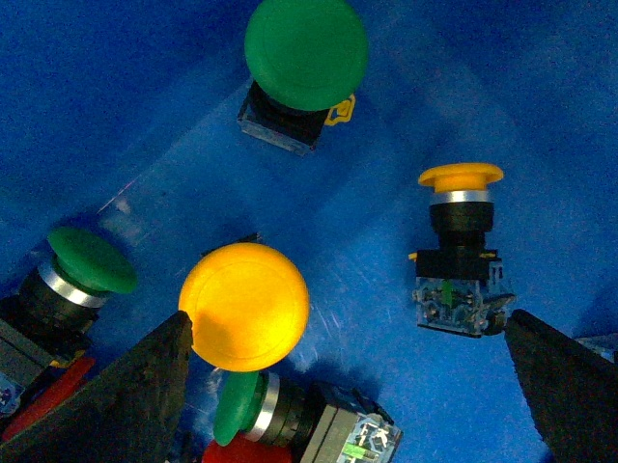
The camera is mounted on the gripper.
What's the spatial distance between the broad yellow-capped mushroom push-button at x=243, y=305 and the spot at x=238, y=213?
8.0 cm
What's the spatial distance between the spot at x=373, y=310 and the spot at x=125, y=436?
14.0 cm
What's the spatial distance between the spot at x=447, y=383 and the spot at x=269, y=190?
13.6 cm
What's the spatial distance between the spot at x=380, y=46 and the spot at x=344, y=323?
14.3 cm
